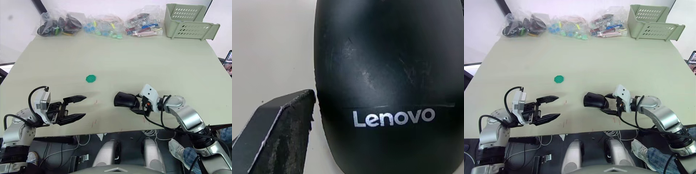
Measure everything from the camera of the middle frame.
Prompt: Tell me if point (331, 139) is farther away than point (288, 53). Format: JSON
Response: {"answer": false}

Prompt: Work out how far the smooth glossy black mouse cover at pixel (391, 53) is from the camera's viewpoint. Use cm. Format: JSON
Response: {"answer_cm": 9}

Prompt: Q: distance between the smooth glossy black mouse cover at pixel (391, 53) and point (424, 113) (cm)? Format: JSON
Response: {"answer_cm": 2}

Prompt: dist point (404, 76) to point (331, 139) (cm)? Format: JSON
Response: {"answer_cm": 4}

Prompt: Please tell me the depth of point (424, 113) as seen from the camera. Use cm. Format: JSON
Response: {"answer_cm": 9}

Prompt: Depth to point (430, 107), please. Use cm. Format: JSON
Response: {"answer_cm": 9}

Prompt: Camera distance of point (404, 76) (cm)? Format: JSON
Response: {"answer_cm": 9}

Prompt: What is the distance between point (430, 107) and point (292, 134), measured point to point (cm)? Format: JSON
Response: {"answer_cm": 4}

